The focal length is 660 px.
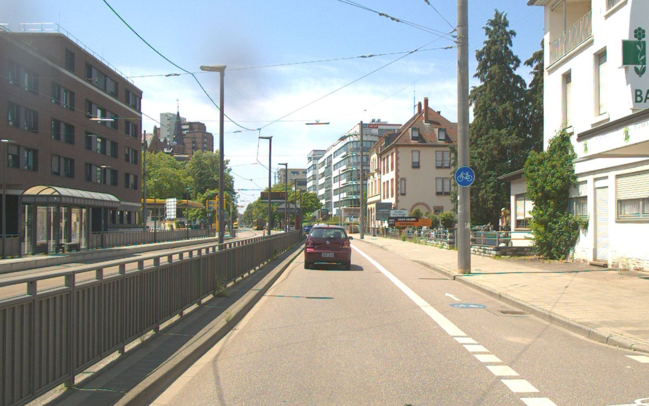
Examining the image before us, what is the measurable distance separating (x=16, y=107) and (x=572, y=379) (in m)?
52.1

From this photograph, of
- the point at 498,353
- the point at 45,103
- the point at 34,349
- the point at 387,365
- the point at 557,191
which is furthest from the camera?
the point at 45,103

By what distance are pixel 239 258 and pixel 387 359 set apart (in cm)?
907

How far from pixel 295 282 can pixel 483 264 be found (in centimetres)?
950

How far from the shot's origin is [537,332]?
9.81 m

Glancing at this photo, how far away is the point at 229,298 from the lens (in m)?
12.8

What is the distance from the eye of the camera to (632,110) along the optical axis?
1627 cm

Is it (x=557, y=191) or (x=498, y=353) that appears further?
(x=557, y=191)

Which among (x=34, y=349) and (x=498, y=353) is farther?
(x=498, y=353)

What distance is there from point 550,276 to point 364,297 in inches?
268

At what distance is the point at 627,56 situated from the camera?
16.2 metres

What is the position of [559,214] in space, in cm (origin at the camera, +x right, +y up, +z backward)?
(869, -41, -2403)

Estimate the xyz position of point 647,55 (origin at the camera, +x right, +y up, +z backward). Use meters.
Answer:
(8.02, 3.51, -16.14)

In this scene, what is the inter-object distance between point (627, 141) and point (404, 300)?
5.96m

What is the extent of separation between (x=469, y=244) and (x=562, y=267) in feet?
32.8

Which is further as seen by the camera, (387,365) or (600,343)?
(600,343)

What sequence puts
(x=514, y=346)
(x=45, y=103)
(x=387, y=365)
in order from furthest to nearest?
(x=45, y=103) > (x=514, y=346) > (x=387, y=365)

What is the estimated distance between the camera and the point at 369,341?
8794 millimetres

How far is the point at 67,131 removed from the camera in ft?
200

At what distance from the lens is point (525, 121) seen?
46021mm

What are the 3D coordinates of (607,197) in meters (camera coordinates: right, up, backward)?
(9.00, 0.18, -20.68)

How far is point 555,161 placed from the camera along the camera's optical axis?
79.8 ft

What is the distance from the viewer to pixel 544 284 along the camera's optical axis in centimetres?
1637
